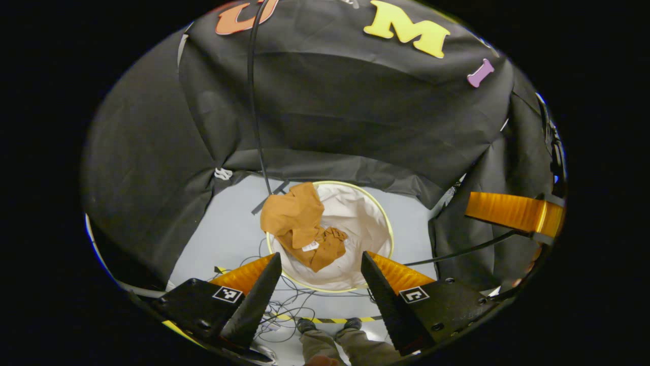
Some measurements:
Let me know the depth of the thin black pole at (252, 101).
Answer:
15.9 in.
What's the z-distance of the brown garment at (300, 223) from the camera?
Answer:
19.7 in.
If you measured from the camera, would the spot at pixel (311, 82) or the spot at pixel (185, 202) be closer?
Answer:
The spot at pixel (311, 82).
Which is closer: the spot at pixel (319, 305), the spot at pixel (248, 220)?
Answer:
The spot at pixel (319, 305).
Determine the distance from the brown garment at (300, 223) to the spot at pixel (450, 192).
Answer:
44.5 in.
What is the depth value of the spot at pixel (271, 88)?
Answer:
20.2 in.
How far does the camera sit from the spot at pixel (282, 175)?
Answer:
41.2 in.
